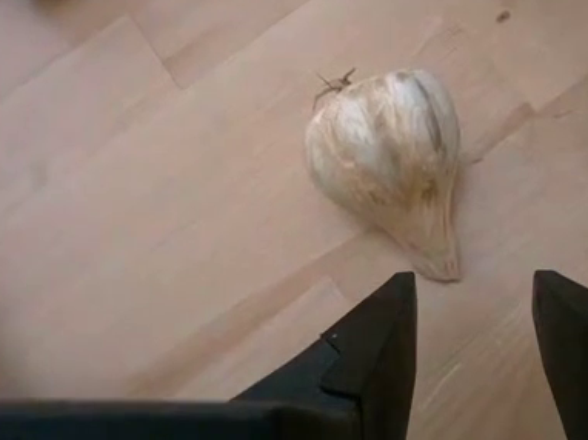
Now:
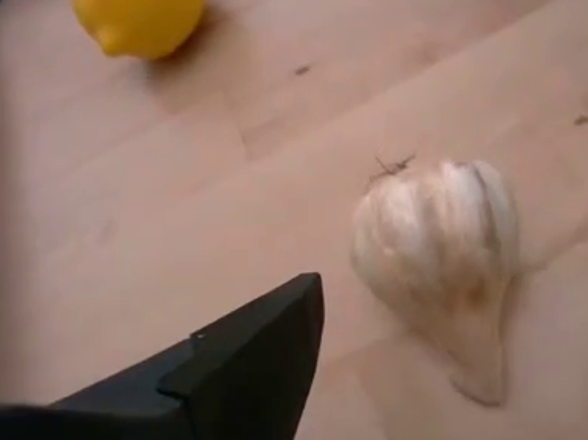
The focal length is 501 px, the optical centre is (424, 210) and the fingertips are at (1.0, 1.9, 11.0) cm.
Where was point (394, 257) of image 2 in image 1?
[354, 169]
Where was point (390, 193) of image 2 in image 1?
[341, 111]
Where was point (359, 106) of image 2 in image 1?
[284, 20]
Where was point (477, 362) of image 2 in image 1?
[435, 248]
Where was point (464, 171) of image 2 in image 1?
[408, 84]
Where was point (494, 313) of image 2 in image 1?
[445, 205]
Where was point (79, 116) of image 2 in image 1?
out of view
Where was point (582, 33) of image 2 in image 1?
out of view
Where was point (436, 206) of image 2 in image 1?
[386, 120]
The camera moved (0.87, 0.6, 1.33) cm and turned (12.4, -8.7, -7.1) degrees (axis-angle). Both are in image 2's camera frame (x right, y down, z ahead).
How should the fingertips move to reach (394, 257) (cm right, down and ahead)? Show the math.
Same point in image 1: (354, 169)
Lens distortion: small
Corrected for the turn = (354, 169) rotated by (-12.4, 8.7, 7.1) degrees = (429, 274)
Parallax in x = 429 - 394 = 35 px
Pixels from centre = 429 - 424 = 5 px
Depth = (focal length * move right - pixels from centre * move ahead) / parallax = (501 * 0.87 - 5 * 1.33) / 35 = (435.87 - 6.65) / 35 = 429.22 / 35 = 12.3 cm
Right of the camera = (x - centre x) * depth / focal length = (394 - 424) * 12.3 / 501 = -0.7 cm
Down from the camera = (y - centre y) * depth / focal length = (257 - 210) * 12.3 / 501 = 1.2 cm
From the fingertips = (right, down, depth) - fingertips = (-0.7, 1.2, 12.3) - (1.0, 1.9, 11.0) = (-1.7, -0.7, 1.3) cm
Between the fingers? no
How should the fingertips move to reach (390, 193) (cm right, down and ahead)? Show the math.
Same point in image 1: (341, 111)
Lens distortion: small
Corrected for the turn = (341, 111) rotated by (-12.4, 8.7, 7.1) degrees = (425, 217)
Parallax in x = 425 - 390 = 35 px
Pixels from centre = 425 - 424 = 1 px
Depth = (focal length * move right - pixels from centre * move ahead) / parallax = (501 * 0.87 - 1 * 1.33) / 35 = (435.87 - 1.33) / 35 = 434.54 / 35 = 12.4 cm
Right of the camera = (x - centre x) * depth / focal length = (390 - 424) * 12.4 / 501 = -0.8 cm
Down from the camera = (y - centre y) * depth / focal length = (193 - 210) * 12.4 / 501 = -0.4 cm
From the fingertips = (right, down, depth) - fingertips = (-0.8, -0.4, 12.4) - (1.0, 1.9, 11.0) = (-1.8, -2.3, 1.4) cm
Between the fingers? no
